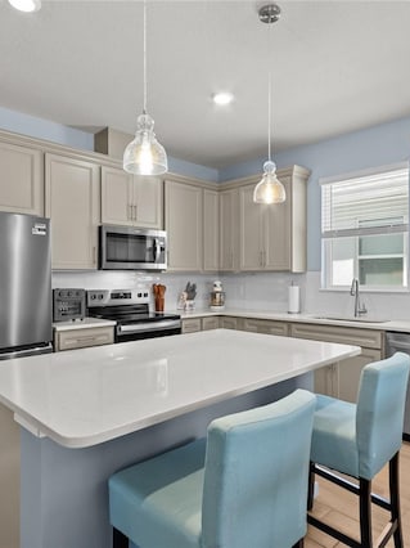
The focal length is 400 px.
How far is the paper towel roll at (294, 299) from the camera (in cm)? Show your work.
Edges: (294, 285), (294, 314)
Real size: about 31.3 cm
Apparent size = 314 - 285 = 29 px
Depth = focal length * real size / apparent size = 400 * 31.3 / 29 = 431.7 cm
